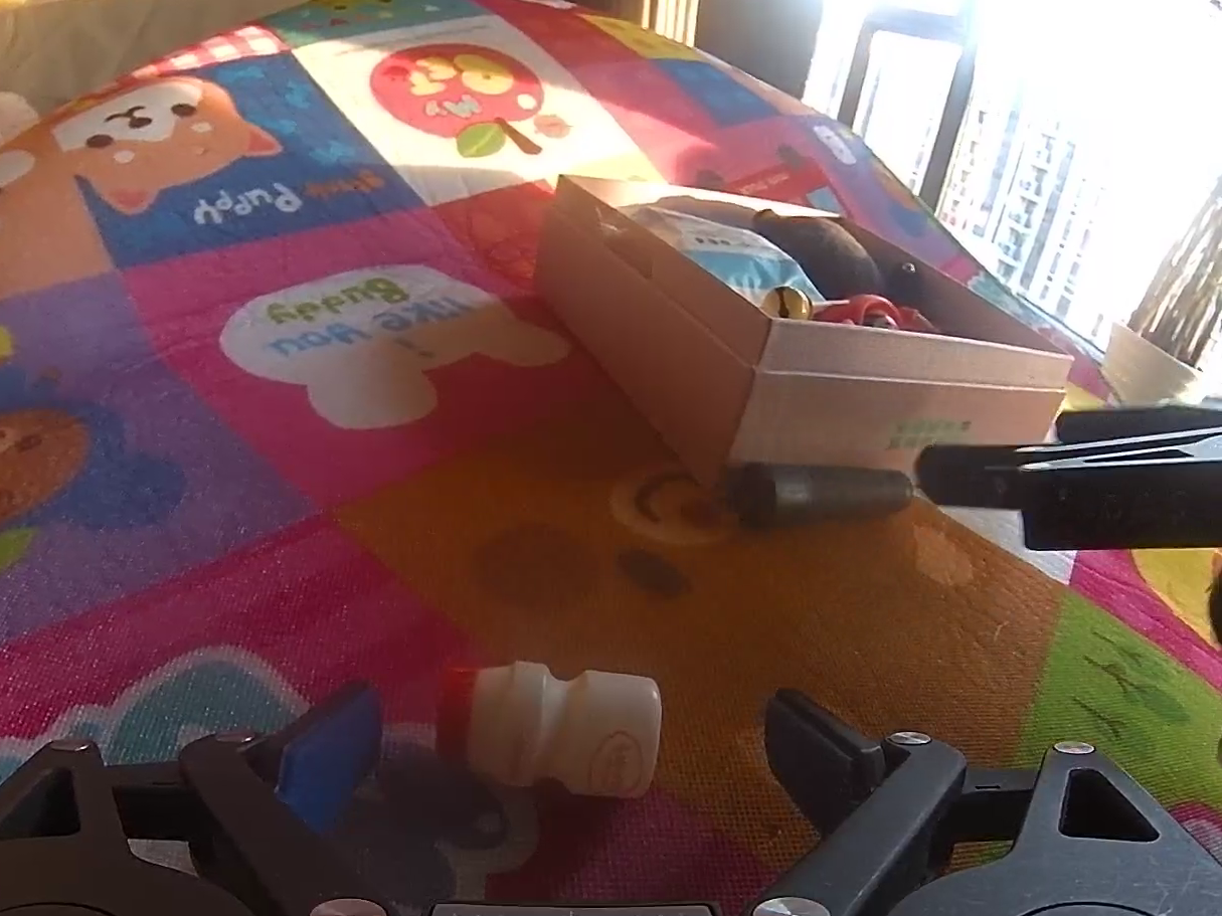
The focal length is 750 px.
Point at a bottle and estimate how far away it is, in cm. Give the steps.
Position in the image: (557, 731)
Edge pixels: (440, 714), (660, 742)
Size in pixels = √((660 - 440)² + (742 - 714)²) = 222 px
True size ≈ 4.4 cm
Distance = focal length × true size / size in pixels = 750 × 4.4 / 222 = 14.9 cm
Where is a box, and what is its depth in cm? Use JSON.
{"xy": [899, 377], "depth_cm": 25.2}
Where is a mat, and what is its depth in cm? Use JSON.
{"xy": [64, 478], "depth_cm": 20.4}
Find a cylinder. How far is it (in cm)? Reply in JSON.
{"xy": [819, 493], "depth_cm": 24.4}
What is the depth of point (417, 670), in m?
0.176
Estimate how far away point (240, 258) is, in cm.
33.4
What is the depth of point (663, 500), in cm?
25.2
